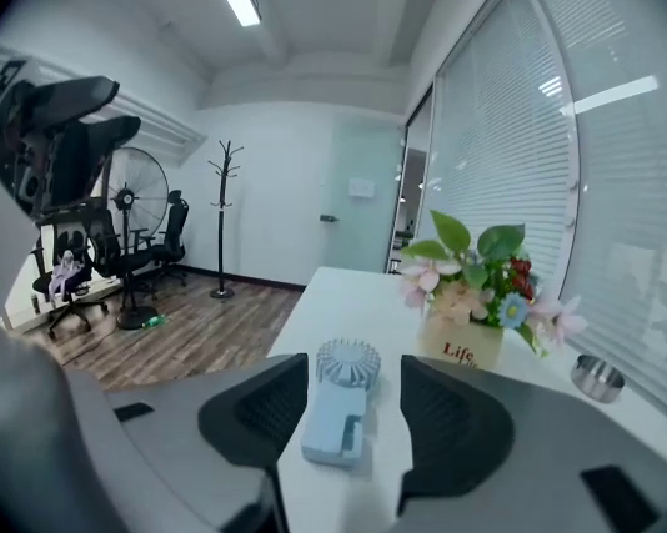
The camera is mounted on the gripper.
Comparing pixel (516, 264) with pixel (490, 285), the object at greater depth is pixel (490, 285).
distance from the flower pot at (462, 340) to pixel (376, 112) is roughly 102.4 inches
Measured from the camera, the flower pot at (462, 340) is 7.6 inches away.
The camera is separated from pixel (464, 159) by 29.9 inches.
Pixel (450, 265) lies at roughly 6.8 inches from the camera.
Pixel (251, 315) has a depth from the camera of 69.2 inches.
